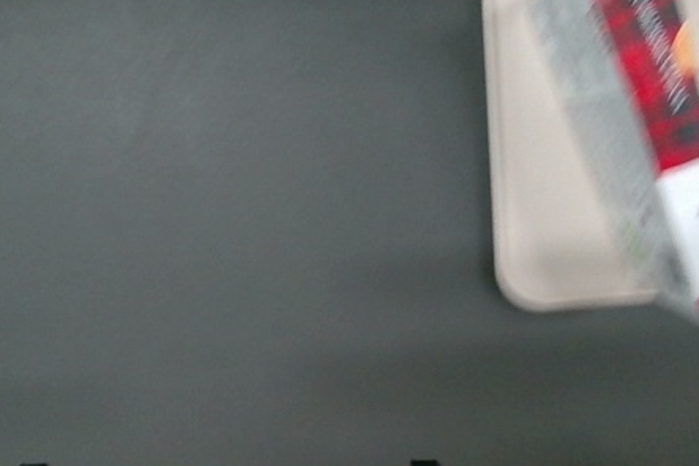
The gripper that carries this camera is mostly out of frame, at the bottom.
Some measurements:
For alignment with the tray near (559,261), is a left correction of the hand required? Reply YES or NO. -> NO
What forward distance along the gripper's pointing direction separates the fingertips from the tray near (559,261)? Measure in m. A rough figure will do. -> ~0.29 m
